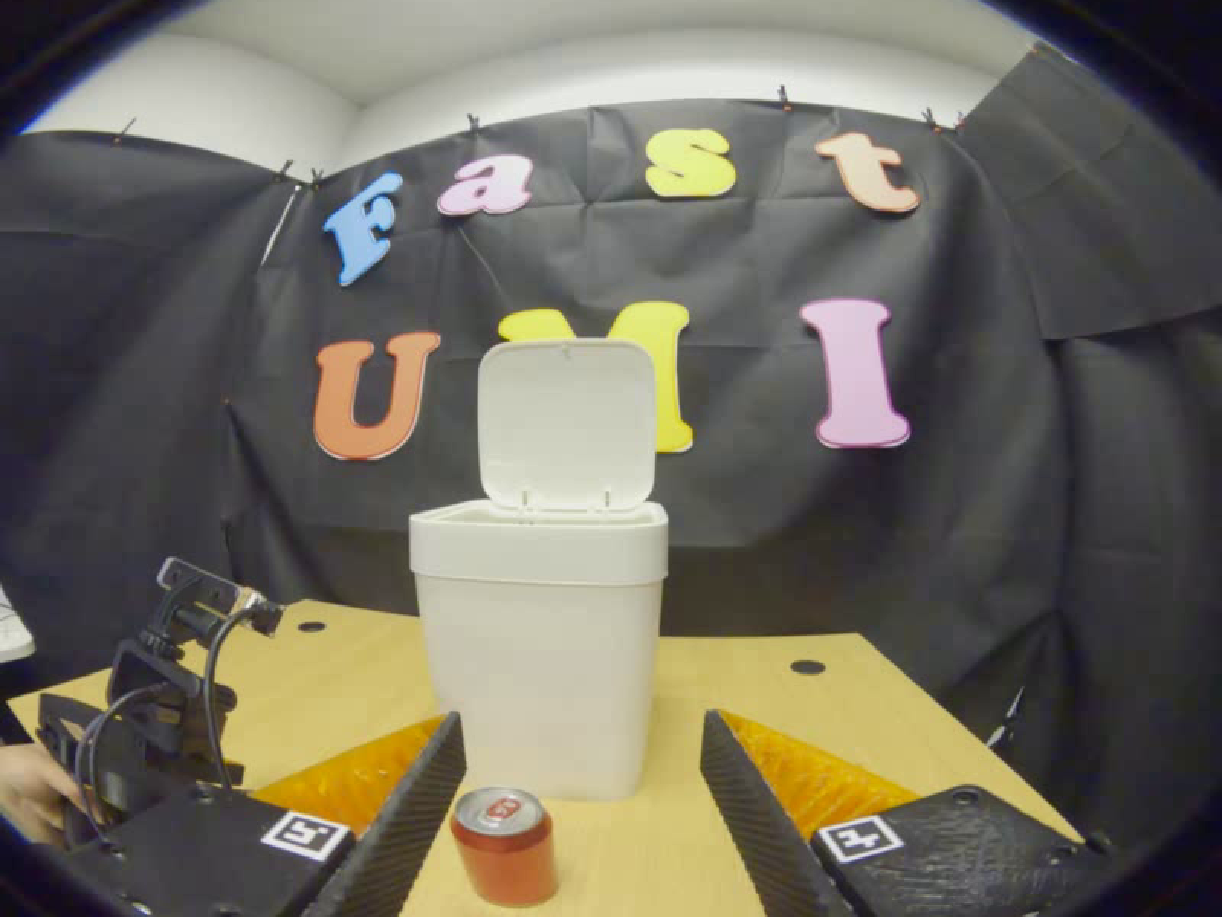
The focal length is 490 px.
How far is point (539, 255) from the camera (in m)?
0.859
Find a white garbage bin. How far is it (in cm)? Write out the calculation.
Position in the image: (543, 659)
Edges: (411, 570), (666, 570)
Size in pixels = 666 - 411 = 255 px
True size: about 19.3 cm
Depth = focal length * true size / size in pixels = 490 * 19.3 / 255 = 37.1 cm
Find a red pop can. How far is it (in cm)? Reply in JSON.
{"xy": [504, 847], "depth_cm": 22.0}
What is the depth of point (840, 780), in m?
0.092
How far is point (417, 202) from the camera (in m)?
0.914
